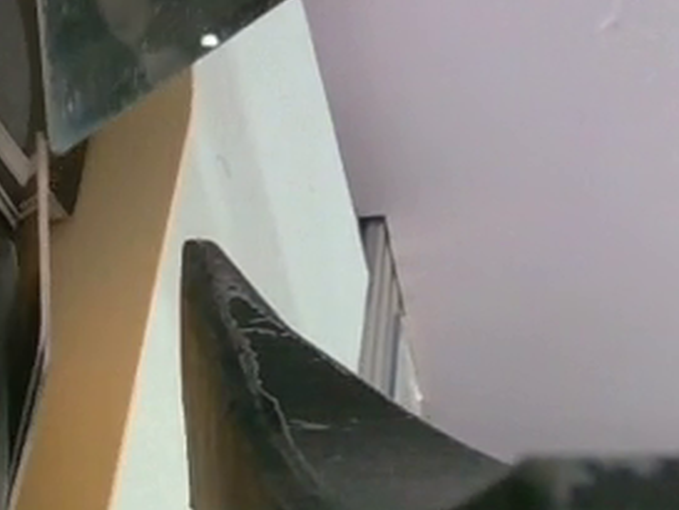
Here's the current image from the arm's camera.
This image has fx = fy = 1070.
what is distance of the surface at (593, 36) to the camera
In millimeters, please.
I'd estimate 685 mm.
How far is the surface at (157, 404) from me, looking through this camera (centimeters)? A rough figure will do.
34 cm.
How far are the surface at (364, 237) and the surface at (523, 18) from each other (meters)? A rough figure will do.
roughly 0.19 m
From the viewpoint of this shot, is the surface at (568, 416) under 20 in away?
no
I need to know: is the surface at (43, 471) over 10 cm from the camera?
yes
